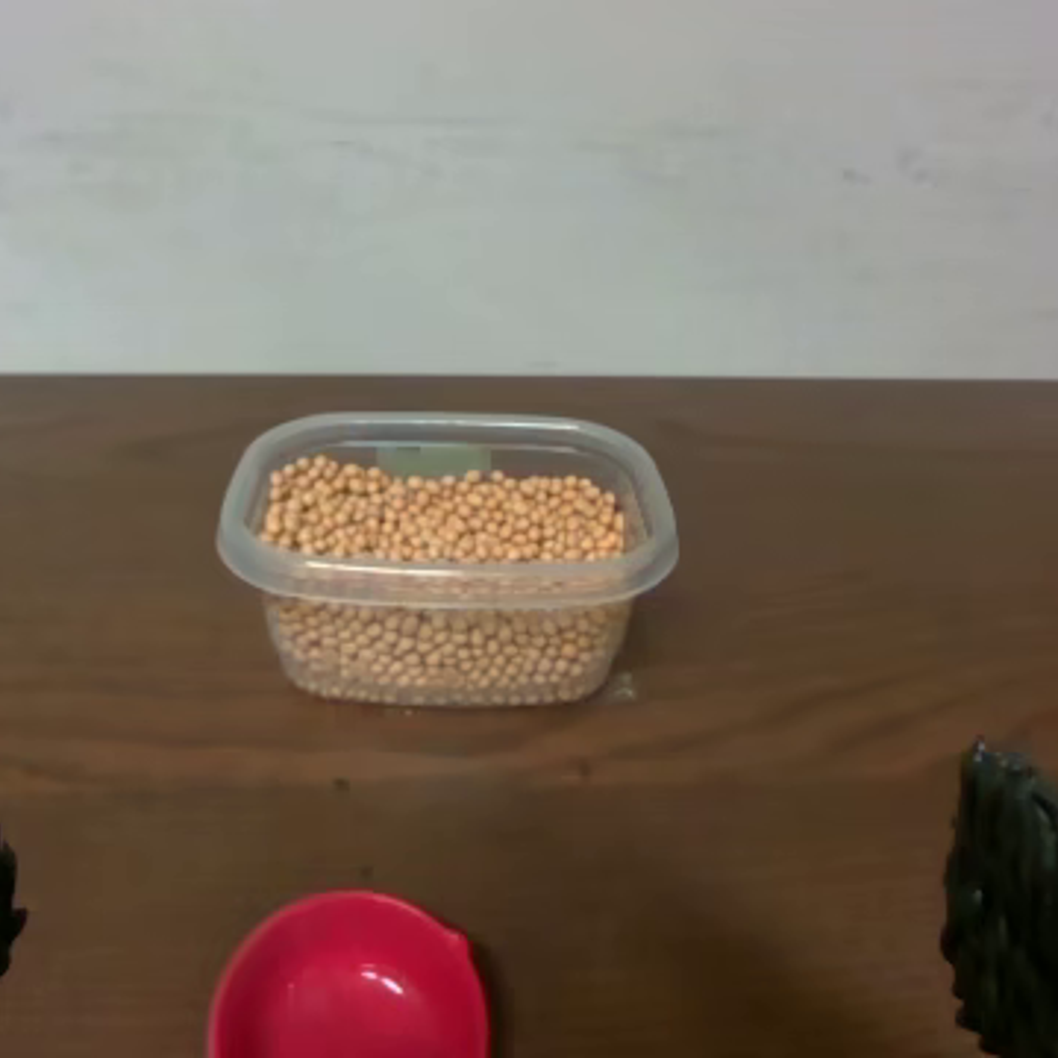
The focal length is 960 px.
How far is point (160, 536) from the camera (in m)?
0.441
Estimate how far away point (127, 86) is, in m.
0.507
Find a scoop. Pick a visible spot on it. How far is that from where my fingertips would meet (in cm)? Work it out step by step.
Where the fingertips would meet: at (456, 875), depth ≈ 9.5 cm
Scoop: at (345, 983), depth ≈ 23.9 cm
Ahead = object depth - fingertip depth = 23.9 - 9.5 = 14.4 cm
Right of the fingertips ≈ -2.8 cm
Down from the fingertips ≈ 8.1 cm
Total distance = sqrt(ahead^2 + right^2 + down^2) = sqrt(14.4^2 + (-2.8)^2 + 8.1^2) = 16.8 cm
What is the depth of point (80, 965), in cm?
25.8
